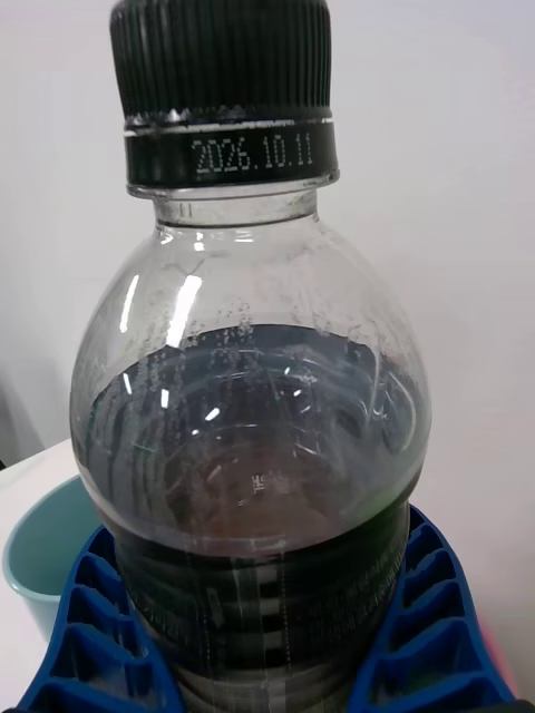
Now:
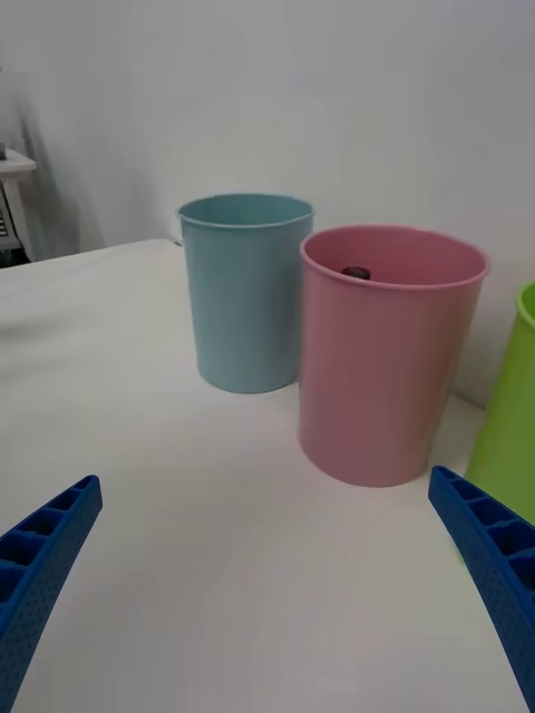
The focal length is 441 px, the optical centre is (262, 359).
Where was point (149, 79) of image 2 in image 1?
[37, 281]
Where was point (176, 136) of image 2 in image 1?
[73, 338]
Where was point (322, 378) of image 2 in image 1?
out of view
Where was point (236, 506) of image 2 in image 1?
out of view
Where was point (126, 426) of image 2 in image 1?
out of view
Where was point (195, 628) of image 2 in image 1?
out of view
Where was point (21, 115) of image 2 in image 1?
out of view
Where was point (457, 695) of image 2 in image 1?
out of view
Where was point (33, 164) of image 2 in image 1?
out of view
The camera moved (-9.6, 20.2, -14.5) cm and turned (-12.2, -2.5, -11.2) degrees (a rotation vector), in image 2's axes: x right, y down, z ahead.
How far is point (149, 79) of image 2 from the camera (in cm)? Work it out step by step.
Same point in image 1: (37, 281)
Lens distortion: too large to triangulate
Estimated depth ≈ 92.0 cm
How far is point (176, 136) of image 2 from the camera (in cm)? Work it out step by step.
Same point in image 1: (73, 338)
Lens distortion: small
Corrected for the turn = (73, 338) rotated by (12.2, 2.5, 11.2) degrees = (105, 207)
Disparity in x = 105 - 176 = -71 px
Pixels from centre = 105 - 262 = -157 px
Depth = (focal length * move right - pixels from centre * move ahead) / disparity = (441 * (-9.6) - (-157) * (-14.5)) / (-71) = (-4233.6 - 2276.5) / (-71) = -6510.1 / (-71) = 91.7 cm
